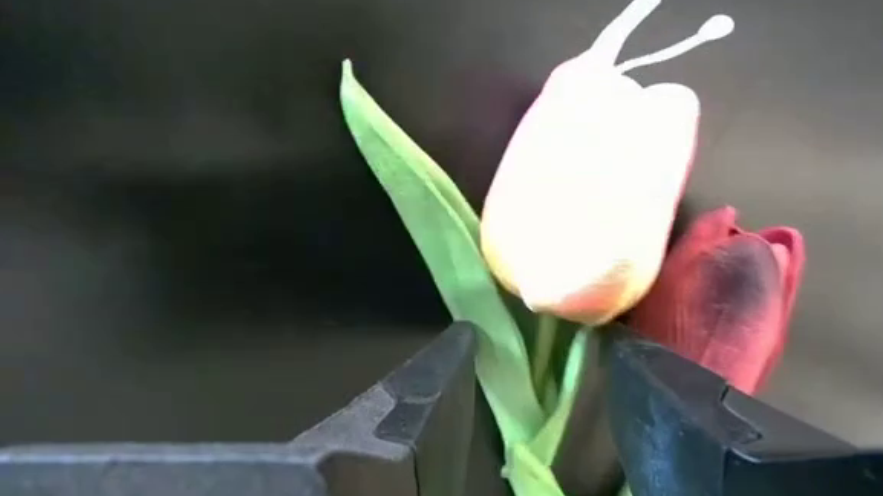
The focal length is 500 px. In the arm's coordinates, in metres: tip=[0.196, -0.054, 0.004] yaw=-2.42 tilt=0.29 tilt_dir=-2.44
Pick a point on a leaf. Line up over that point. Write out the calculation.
Leaf: at (522, 389)
Where the gripper would land: (540, 342)
Offset right in the image: about -0.007 m
Offset up in the image: about -0.006 m
Image right, in the arm's axes = (cos(yaw), sin(yaw)) = (cos(-2.42), sin(-2.42)) = (-0.751, -0.661)
Image up, in the arm's axes = (-sin(yaw), cos(yaw)) = (0.661, -0.751)
Move = offset right * image right + offset up * image up = -0.007 * (-0.751, -0.661) + (-0.006) * (0.661, -0.751) = (0.001, 0.009) m
Goal = tip + move = (0.196, -0.054) + (0.001, 0.009) = (0.197, -0.045) m
Distance to move = sqrt(0.001^2 + 0.009^2) = 0.009 m
Lined up to begin with (within 0.02 m)? 0.009 < 0.02, so yes
